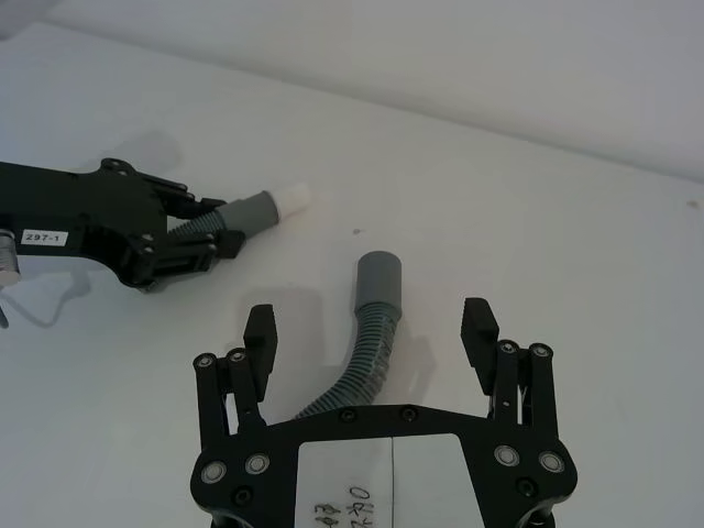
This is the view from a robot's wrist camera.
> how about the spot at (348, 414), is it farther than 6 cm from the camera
Yes
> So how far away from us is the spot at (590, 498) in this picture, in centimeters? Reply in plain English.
The spot at (590, 498) has a depth from the camera of 22.4 cm.
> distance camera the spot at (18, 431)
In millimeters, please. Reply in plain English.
The spot at (18, 431) is at a depth of 229 mm.
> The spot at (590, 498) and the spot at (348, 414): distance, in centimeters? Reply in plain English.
The vector from the spot at (590, 498) to the spot at (348, 414) has a length of 18.3 cm.
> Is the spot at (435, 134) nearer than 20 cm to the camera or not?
No
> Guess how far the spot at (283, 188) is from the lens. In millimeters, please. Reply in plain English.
Seen from the camera, the spot at (283, 188) lies at a depth of 326 mm.
